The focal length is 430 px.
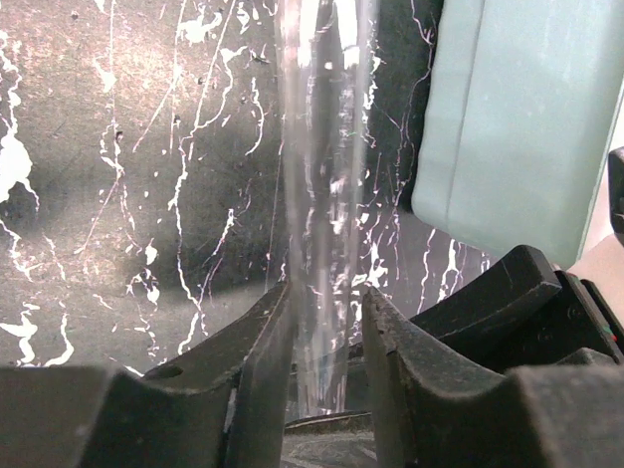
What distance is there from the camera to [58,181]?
0.187 m

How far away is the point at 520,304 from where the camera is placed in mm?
150

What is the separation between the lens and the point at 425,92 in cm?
30.6

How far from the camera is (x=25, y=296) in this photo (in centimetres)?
19.0

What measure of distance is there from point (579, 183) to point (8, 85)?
0.842 feet

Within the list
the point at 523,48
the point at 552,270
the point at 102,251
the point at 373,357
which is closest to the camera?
the point at 373,357

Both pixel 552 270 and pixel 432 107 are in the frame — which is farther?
pixel 432 107

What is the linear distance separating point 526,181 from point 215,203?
6.82 inches

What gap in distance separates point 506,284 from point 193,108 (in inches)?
6.39

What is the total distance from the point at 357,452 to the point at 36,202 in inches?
6.45

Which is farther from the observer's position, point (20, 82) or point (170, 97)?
point (170, 97)

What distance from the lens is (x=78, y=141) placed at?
0.614 ft

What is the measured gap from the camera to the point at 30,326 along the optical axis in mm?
195

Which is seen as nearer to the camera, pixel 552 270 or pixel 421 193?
pixel 552 270

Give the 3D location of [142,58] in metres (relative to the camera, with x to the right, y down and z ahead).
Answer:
(-0.074, -0.078, 0.193)

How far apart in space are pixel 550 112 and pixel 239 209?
17.6cm

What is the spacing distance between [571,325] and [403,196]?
189 millimetres

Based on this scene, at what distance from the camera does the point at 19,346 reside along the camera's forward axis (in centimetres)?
19.4

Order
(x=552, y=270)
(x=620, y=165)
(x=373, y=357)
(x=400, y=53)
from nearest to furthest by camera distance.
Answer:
(x=373, y=357) → (x=620, y=165) → (x=552, y=270) → (x=400, y=53)

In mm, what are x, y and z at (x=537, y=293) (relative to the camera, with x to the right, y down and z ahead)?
(80, 21, 147)

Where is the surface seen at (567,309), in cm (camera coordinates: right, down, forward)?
(9.0, 2.6, 14.6)

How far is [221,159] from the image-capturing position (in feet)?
0.748

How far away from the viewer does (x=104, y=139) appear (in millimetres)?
193
